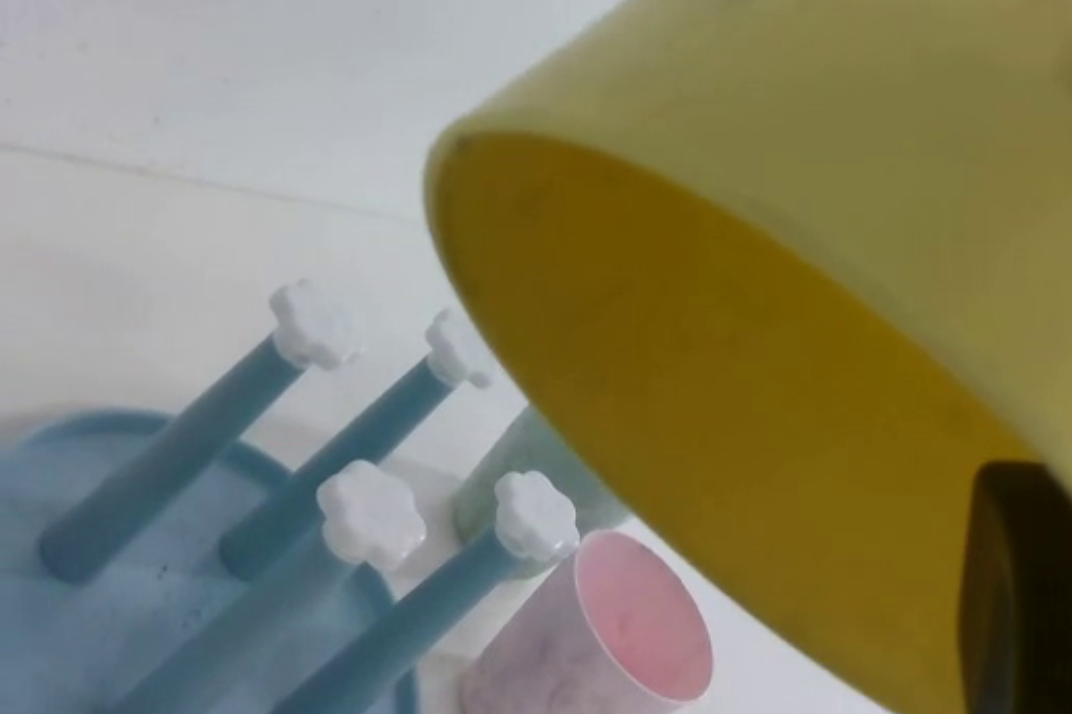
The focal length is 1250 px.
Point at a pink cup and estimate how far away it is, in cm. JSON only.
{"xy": [615, 665], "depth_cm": 48.2}
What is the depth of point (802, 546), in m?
0.162
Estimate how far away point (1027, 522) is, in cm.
9.8
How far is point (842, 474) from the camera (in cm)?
16.2
